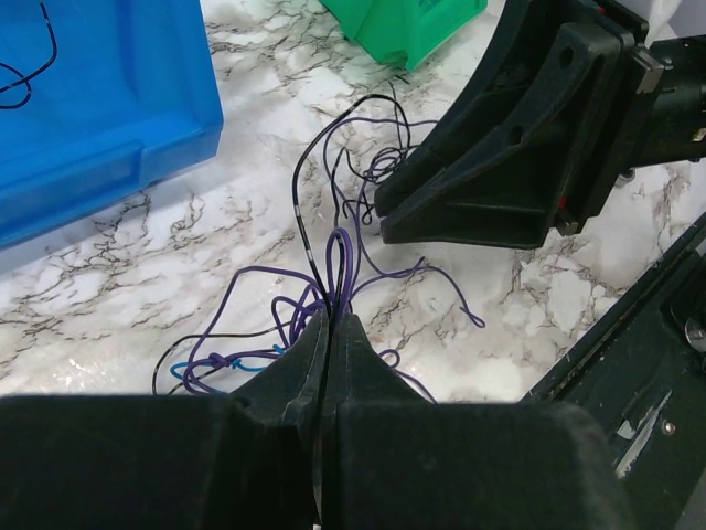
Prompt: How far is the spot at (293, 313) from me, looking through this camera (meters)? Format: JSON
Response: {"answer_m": 0.25}

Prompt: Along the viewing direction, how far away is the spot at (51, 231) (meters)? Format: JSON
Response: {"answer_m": 0.21}

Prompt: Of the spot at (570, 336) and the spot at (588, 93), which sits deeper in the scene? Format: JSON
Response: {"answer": "spot at (570, 336)"}

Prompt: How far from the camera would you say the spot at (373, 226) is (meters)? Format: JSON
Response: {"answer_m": 0.29}

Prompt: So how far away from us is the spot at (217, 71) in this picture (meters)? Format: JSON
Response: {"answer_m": 0.28}

